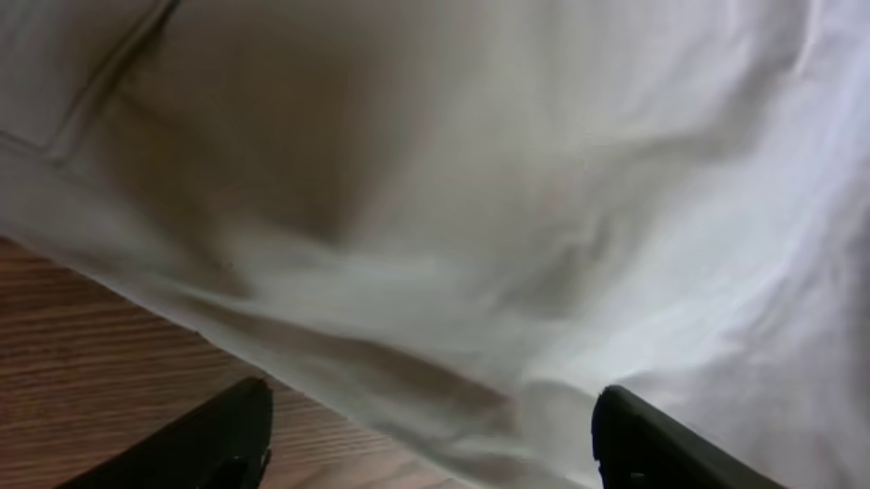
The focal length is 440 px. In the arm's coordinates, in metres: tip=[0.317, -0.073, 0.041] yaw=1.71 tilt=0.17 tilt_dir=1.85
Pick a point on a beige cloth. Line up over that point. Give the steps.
Beige cloth: at (484, 208)
Where the gripper would land: (406, 283)
Gap right in the picture ≈ 0.025 m
Gap up in the picture ≈ 0.025 m
Picture right, in the arm's axes = (cos(yaw), sin(yaw)) = (cos(1.71), sin(1.71)) = (-0.139, 0.990)
Picture up, in the arm's axes = (-sin(yaw), cos(yaw)) = (-0.990, -0.139)
Move = gap right × picture right + gap up × picture up = 0.025 × (-0.139, 0.990) + 0.025 × (-0.990, -0.139) = (-0.028, 0.021) m
Target = tip + move = (0.317, -0.073) + (-0.028, 0.021) = (0.289, -0.052) m
Distance to move = √((-0.028)² + 0.021²) = 0.035 m
Lined up to begin with (within 0.02 m)? 0.035 ≥ 0.02, so no
